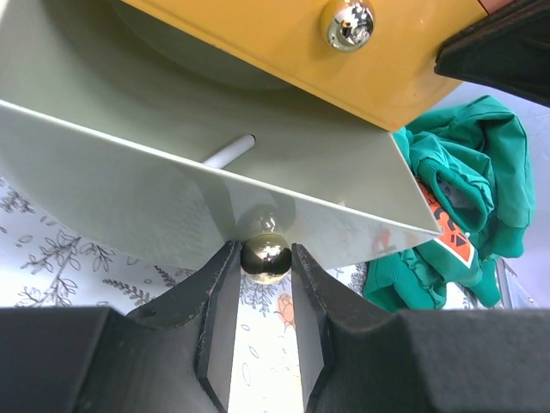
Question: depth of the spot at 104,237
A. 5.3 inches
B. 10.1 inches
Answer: A.

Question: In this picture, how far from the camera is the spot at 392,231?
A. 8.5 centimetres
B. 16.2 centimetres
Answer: B.

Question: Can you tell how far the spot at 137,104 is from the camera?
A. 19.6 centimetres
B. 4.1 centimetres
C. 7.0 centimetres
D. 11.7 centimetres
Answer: A.

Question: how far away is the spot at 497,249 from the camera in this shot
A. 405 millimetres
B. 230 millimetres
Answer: A.

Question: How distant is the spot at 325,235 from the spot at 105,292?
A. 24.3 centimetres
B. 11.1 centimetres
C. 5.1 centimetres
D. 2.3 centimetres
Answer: B.

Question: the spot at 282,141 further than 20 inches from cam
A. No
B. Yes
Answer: A.

